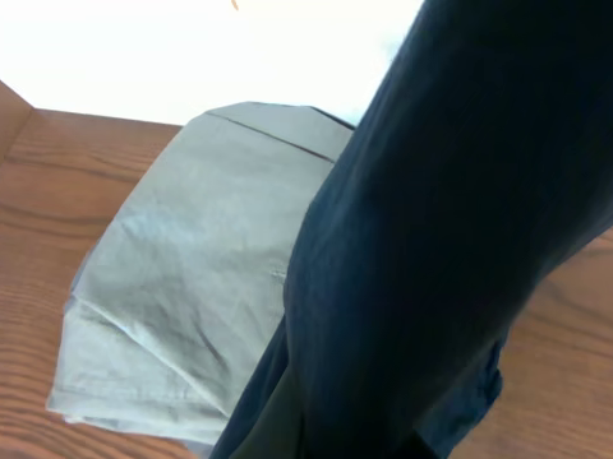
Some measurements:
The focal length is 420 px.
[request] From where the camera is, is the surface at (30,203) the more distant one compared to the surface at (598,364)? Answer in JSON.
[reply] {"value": true}
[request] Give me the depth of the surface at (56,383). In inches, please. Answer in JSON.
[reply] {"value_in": 12.2}
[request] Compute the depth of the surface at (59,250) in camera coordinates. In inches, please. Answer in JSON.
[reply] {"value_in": 18.0}
